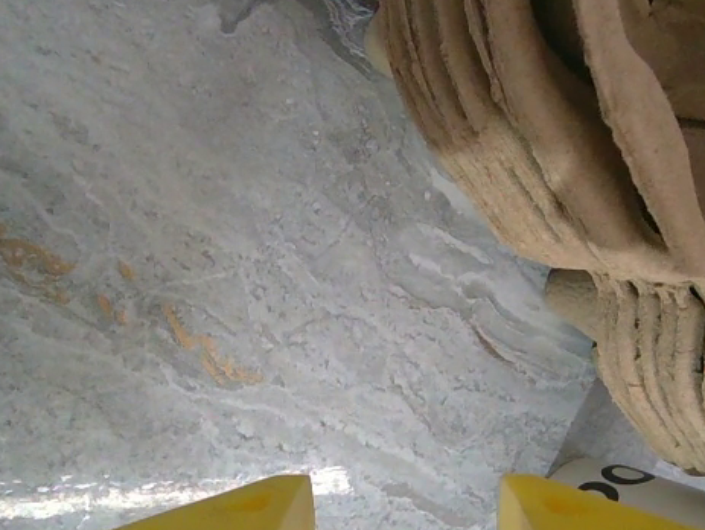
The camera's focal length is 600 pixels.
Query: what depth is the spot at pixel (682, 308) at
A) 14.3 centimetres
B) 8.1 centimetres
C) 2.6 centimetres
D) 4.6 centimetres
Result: A
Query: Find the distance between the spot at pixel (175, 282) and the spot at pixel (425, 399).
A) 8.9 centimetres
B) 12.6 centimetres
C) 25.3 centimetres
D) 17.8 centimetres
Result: A
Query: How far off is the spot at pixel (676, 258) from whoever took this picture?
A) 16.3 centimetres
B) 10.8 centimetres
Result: B
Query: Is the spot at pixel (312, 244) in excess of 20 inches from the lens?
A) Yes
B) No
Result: B
